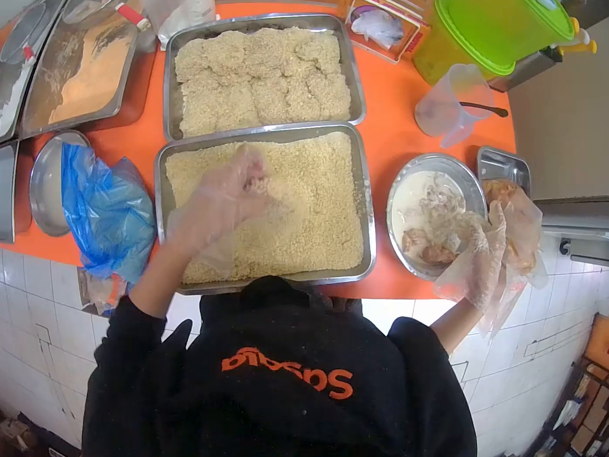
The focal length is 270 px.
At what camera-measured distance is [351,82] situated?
0.471 meters

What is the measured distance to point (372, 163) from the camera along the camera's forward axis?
54.5cm

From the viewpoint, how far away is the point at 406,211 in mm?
496

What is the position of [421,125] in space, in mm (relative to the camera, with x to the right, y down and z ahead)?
(249, -215, 499)

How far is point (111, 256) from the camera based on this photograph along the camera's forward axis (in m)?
0.375

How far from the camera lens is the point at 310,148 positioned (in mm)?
487

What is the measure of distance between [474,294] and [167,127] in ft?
1.967

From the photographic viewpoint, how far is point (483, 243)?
352mm

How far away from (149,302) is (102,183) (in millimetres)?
238

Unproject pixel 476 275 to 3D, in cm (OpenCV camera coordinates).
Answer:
(27.0, 7.0, 35.2)

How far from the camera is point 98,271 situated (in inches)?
13.73

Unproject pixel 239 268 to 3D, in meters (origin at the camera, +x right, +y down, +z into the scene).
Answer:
(-0.115, 0.071, 0.467)

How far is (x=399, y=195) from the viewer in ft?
1.621

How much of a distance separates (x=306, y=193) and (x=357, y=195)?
9.3 centimetres

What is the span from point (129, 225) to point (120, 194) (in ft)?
0.229

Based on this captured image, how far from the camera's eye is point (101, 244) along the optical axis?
0.358 metres

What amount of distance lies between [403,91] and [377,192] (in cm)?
24.1

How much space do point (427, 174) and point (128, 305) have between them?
0.568m
